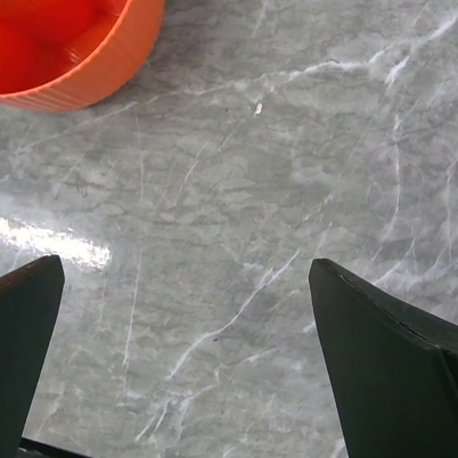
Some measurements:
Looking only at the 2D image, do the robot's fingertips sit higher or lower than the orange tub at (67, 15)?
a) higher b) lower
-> b) lower
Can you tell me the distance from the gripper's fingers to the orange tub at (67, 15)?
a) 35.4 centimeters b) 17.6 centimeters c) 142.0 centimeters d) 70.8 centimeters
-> b) 17.6 centimeters
